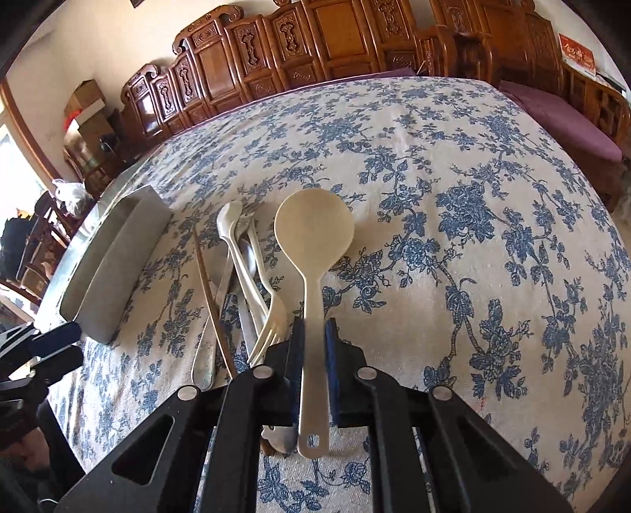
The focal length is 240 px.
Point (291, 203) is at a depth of 17.5 cm.
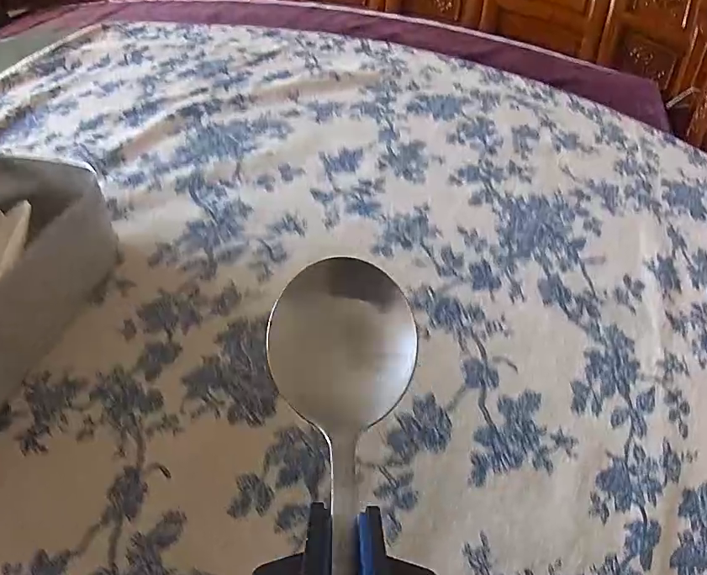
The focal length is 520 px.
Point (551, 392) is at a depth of 22.7 cm.
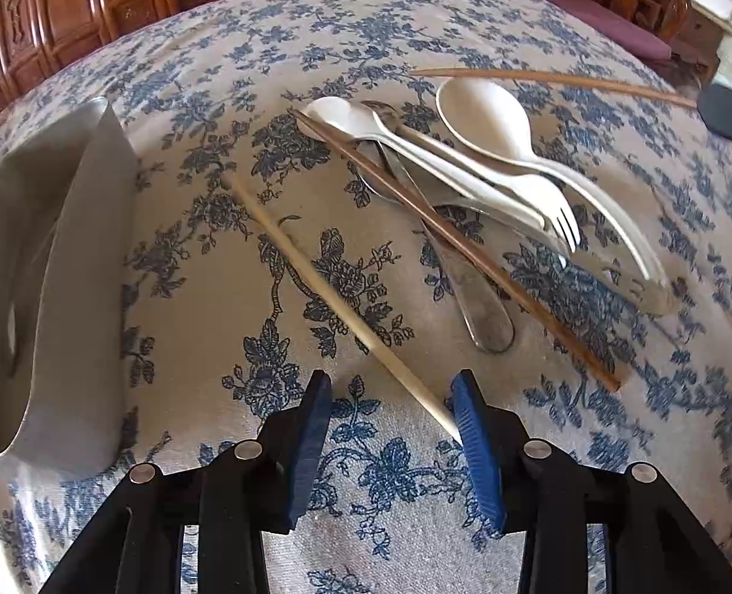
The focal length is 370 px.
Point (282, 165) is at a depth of 18.7 cm.
